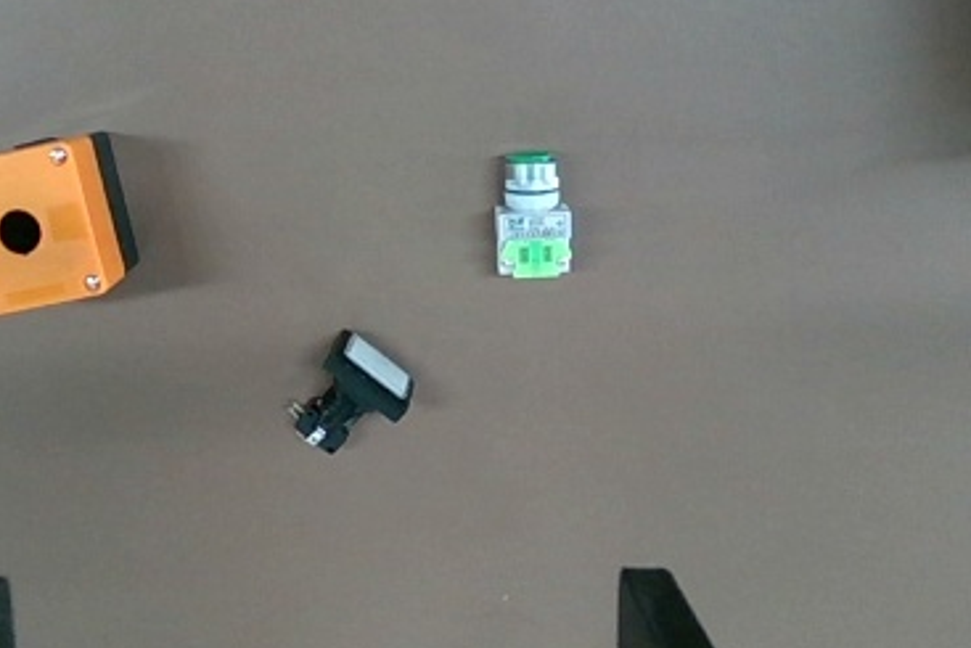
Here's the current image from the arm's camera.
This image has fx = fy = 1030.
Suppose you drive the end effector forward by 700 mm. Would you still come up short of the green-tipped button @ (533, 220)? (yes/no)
no
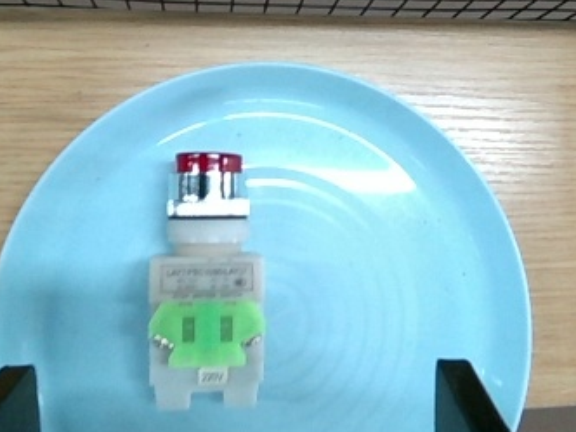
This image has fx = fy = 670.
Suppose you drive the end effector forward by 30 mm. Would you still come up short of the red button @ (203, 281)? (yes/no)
yes
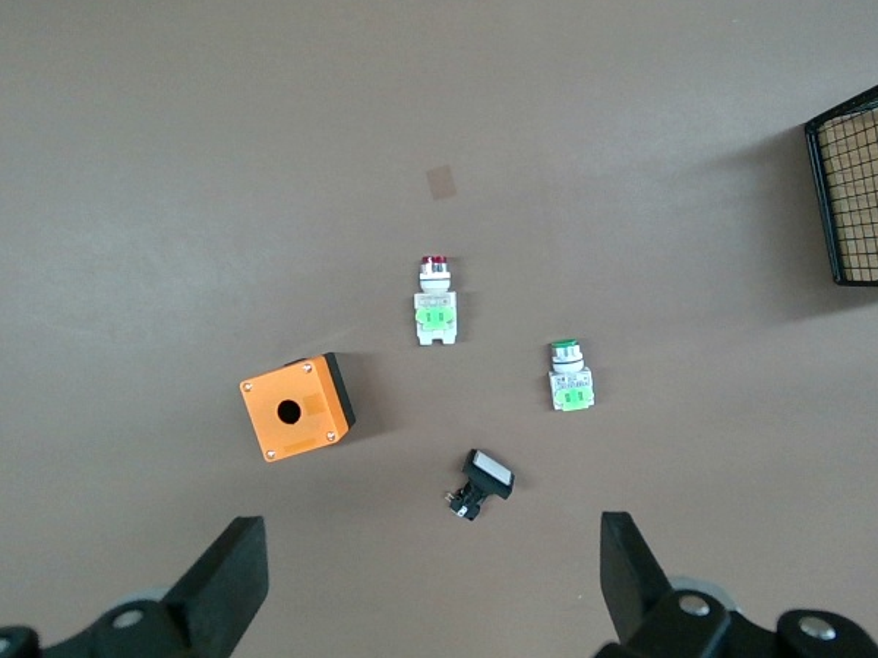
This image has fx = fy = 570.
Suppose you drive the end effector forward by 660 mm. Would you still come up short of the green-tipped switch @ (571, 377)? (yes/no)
no
